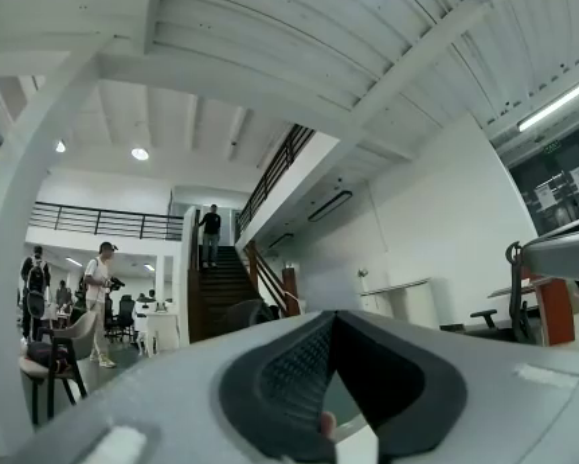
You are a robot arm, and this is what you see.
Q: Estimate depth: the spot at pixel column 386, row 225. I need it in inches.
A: 113.4in
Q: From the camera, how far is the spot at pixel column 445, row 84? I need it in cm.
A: 143.6cm
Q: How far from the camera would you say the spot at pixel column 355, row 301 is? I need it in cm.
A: 333.7cm
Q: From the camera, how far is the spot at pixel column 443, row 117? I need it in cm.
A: 188.2cm
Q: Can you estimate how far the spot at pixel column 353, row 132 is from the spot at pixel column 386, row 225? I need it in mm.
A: 1594mm
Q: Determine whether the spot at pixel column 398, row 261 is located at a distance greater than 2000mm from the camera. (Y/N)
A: Y
